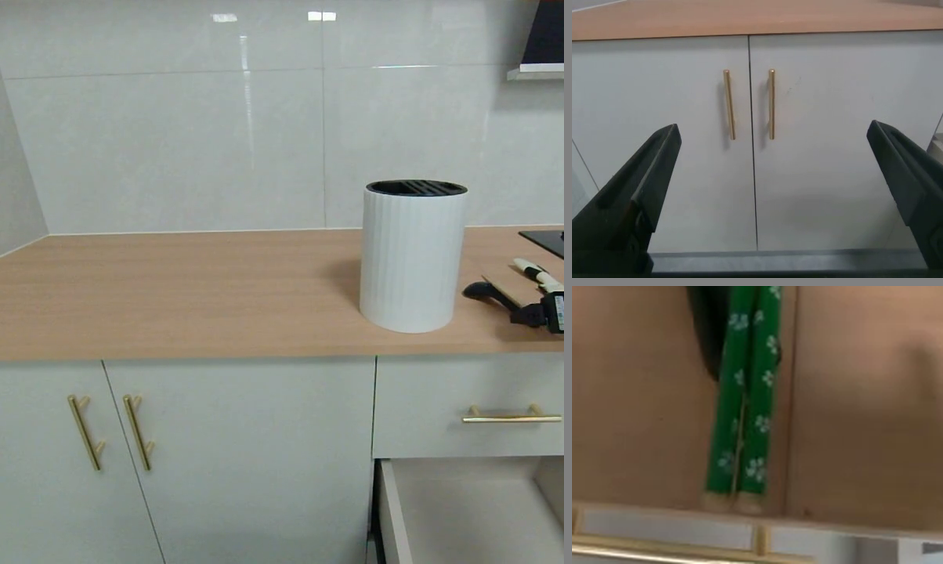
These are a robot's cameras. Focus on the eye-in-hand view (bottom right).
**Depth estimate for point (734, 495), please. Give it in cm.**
14.1cm

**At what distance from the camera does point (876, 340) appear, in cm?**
15.9cm

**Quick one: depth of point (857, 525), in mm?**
148mm

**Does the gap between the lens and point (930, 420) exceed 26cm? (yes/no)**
no

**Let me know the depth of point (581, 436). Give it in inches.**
6.0in

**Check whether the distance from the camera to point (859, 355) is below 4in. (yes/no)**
no

